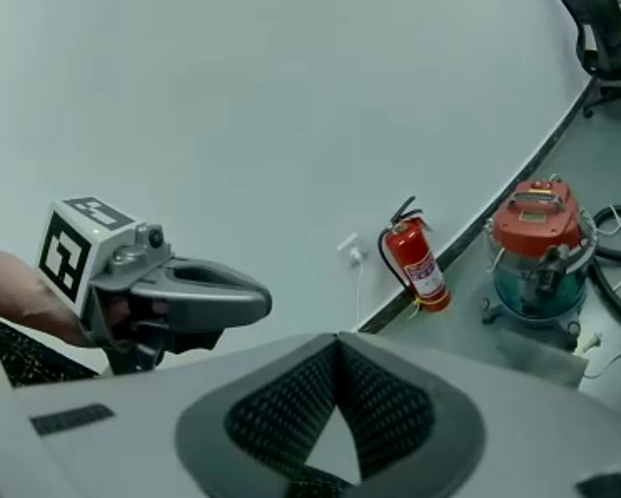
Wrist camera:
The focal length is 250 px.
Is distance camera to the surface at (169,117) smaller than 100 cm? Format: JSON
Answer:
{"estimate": true}
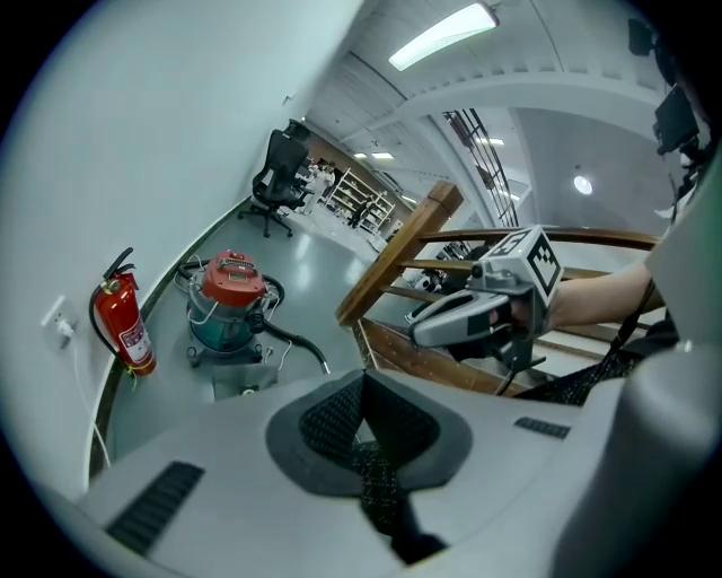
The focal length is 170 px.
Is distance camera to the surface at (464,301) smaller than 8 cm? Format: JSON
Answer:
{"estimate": false}
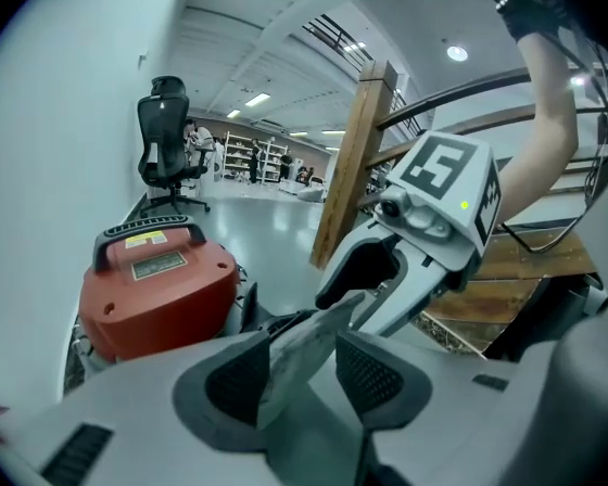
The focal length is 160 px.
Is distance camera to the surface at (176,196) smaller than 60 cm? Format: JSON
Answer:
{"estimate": false}
